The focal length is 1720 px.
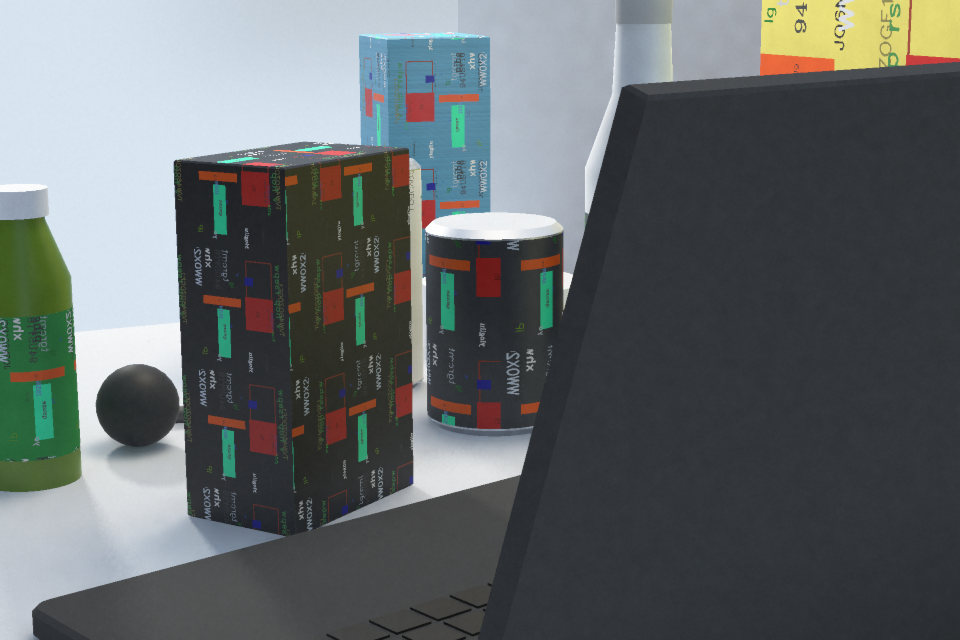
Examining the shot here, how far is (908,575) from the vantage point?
565 millimetres

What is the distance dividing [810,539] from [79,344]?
727 mm

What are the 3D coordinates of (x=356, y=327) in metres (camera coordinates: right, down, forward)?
(-0.055, 0.003, 0.771)

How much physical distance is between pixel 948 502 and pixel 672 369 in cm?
18.0

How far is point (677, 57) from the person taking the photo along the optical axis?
5.673 m

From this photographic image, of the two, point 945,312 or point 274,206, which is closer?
point 945,312

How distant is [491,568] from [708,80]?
1.079 ft

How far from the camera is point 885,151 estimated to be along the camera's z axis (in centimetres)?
43.6

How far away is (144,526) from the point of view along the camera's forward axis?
76.6 cm

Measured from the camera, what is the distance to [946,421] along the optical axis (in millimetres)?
530

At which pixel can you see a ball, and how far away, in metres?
(137, 405), 0.871 metres

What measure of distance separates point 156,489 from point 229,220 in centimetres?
15.7

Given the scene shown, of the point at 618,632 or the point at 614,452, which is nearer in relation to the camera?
the point at 614,452

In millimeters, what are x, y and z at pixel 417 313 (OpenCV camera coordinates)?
(-36, -4, 1002)

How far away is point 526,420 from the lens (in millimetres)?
908

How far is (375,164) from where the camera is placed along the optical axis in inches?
30.34

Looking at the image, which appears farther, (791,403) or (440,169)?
(440,169)

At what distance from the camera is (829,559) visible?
0.523 metres

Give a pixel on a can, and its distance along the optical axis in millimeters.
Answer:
(491, 319), 893 millimeters
